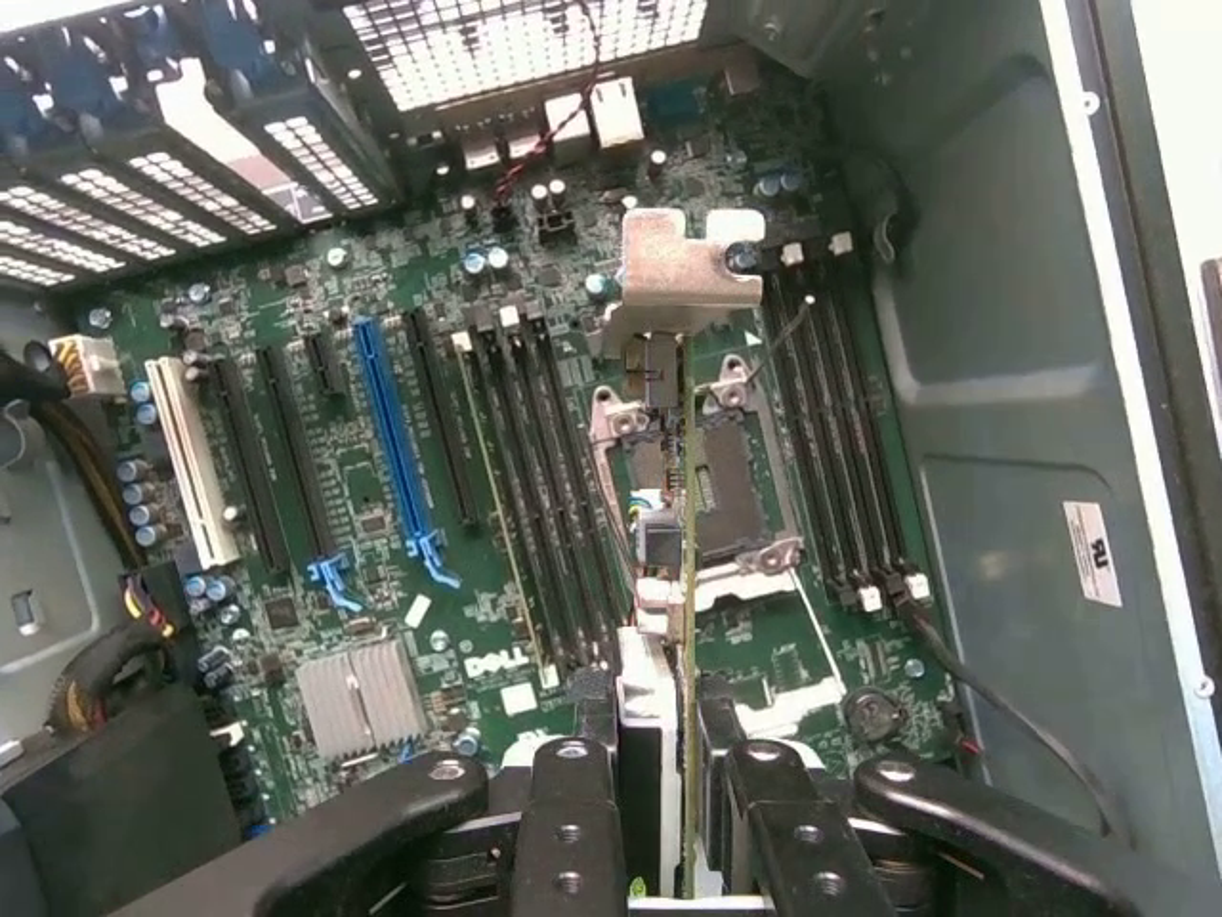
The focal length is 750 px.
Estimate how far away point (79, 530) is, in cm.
28.8
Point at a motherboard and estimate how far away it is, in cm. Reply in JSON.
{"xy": [392, 463], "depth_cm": 30.4}
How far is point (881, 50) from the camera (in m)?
0.247
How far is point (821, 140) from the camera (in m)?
0.313
